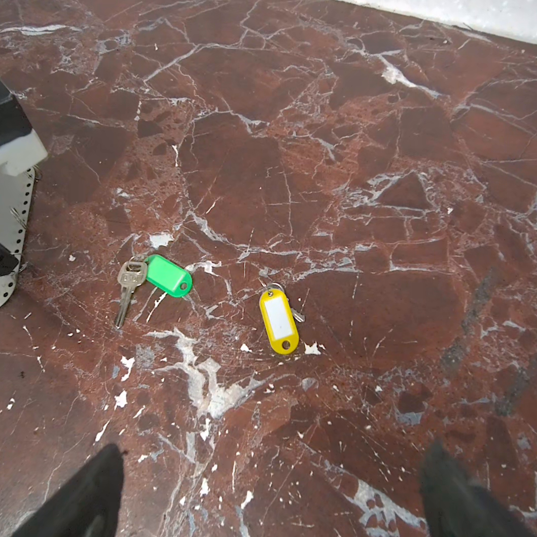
Counting sideways only, which of the yellow-tagged key seen at 279,321 or the green-tagged key seen at 126,286 sits farther from the right side of the frame?
1) the green-tagged key
2) the yellow-tagged key
1

When listing objects in order starting from the image's right edge, does the green-tagged key seen at 126,286 come after or before the gripper?
1) before
2) after
2

